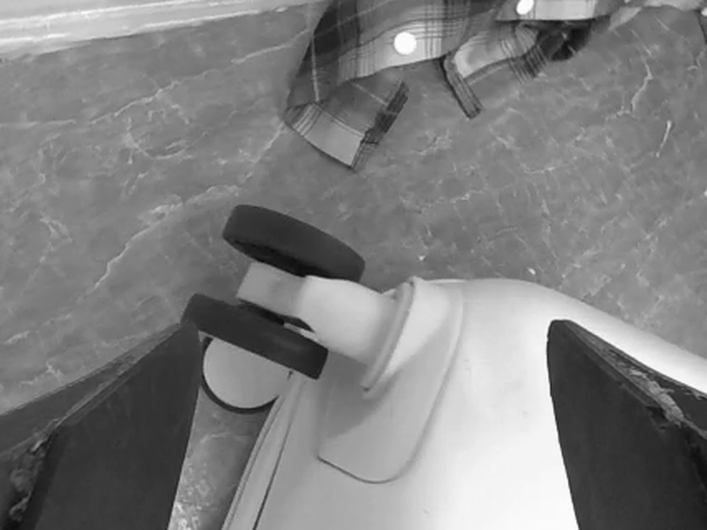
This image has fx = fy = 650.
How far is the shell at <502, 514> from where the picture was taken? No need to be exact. 0.18 m
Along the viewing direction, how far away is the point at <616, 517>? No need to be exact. 0.10 m
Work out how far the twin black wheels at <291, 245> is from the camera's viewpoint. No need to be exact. 0.23 m
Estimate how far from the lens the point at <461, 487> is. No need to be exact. 0.18 m
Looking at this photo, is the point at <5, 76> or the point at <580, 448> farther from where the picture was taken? the point at <5, 76>
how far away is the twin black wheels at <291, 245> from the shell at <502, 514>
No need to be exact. 0.11 m
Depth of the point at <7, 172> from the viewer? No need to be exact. 0.39 m
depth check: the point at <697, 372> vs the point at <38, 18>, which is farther the point at <38, 18>
